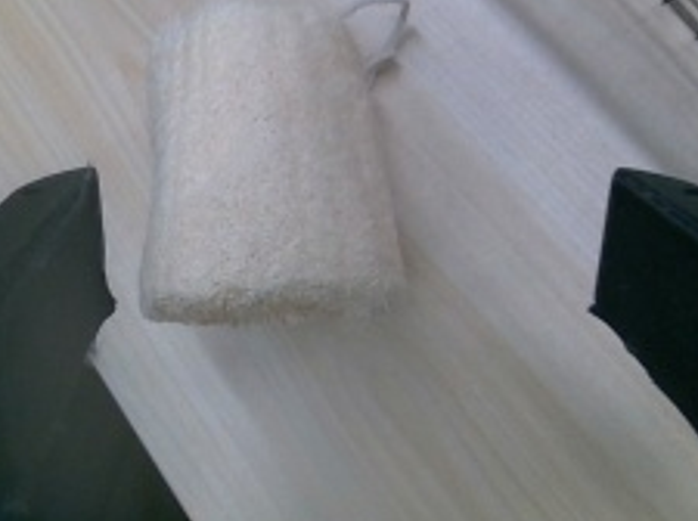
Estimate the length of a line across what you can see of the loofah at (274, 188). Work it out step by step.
Actual size ~ 7.4 cm
Edges: (271, 313), (279, 6)
Size in pixels = sqrt((279 - 271)**2 + (313 - 6)**2) = 307 px
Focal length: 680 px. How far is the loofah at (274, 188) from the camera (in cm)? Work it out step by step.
Depth = focal length * actual size / size in pixels = 680 * 7.4 / 307 = 16.4 cm
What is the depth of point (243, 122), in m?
0.157
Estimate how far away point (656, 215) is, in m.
0.085
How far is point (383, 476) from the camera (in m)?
0.192
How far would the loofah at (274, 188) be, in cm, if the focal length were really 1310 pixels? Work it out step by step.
Depth = focal length * actual size / size in pixels = 1310 * 7.4 / 307 = 31.6 cm
